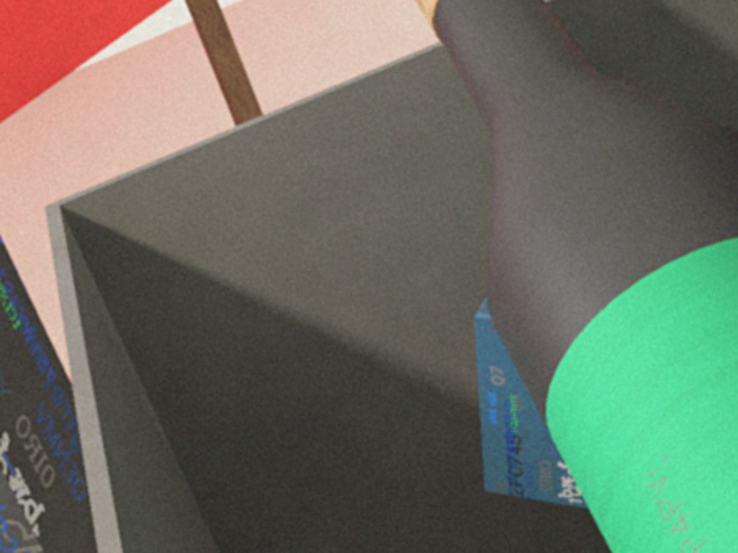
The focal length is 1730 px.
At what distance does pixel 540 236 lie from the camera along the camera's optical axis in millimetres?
380

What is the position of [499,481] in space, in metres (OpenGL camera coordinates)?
(0.036, -0.057, -0.480)

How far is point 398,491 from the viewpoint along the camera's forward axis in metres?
0.601

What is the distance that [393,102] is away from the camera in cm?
55.2

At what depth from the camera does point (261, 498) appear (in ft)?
1.936

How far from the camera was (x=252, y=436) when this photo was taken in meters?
0.581

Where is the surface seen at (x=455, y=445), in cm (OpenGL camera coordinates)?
(3.0, -5.9, -60.0)

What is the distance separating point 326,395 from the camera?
0.582 meters

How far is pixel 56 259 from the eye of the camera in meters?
0.496

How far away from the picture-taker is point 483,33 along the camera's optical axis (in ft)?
1.470

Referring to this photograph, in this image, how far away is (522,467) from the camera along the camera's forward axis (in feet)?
1.558
